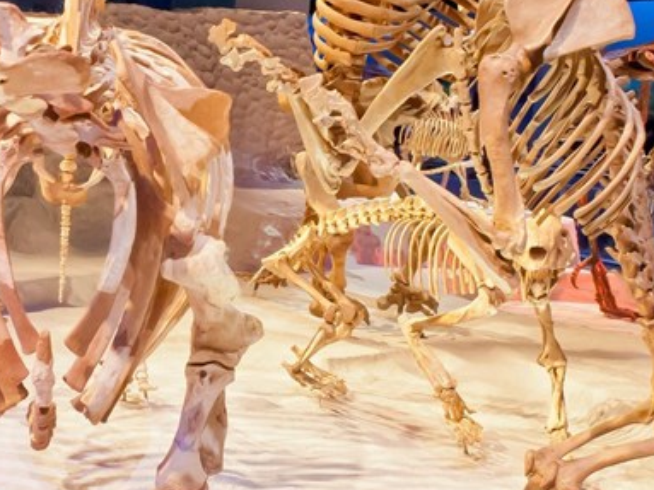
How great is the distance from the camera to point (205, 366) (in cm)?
273

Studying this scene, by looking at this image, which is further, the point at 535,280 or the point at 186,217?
the point at 535,280

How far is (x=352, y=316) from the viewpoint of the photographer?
4.97m

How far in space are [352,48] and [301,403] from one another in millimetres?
2185

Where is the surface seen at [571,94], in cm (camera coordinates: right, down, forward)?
(81, -52, 316)

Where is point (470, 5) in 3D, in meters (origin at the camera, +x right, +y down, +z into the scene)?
(0.55, -0.95, 3.59)

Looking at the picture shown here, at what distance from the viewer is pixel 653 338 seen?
10.1 ft

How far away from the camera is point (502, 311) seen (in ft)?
25.0

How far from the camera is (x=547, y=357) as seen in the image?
4242 mm

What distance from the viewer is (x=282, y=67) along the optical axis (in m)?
3.85

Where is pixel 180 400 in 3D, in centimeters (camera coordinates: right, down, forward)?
(-84, 87, 504)

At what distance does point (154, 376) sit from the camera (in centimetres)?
546

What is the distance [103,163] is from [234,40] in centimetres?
174

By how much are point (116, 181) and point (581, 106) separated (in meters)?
1.61

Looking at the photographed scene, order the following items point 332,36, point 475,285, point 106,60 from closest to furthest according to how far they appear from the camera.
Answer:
point 106,60 < point 332,36 < point 475,285

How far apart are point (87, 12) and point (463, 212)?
4.41 ft

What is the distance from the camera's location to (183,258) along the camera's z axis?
2.43 meters

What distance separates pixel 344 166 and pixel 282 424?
1682 millimetres

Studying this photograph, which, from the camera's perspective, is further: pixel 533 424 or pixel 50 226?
pixel 50 226

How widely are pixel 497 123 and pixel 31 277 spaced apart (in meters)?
4.82

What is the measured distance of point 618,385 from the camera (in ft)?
18.0

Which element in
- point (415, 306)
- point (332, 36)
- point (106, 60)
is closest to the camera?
point (106, 60)

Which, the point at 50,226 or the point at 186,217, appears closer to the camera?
the point at 186,217
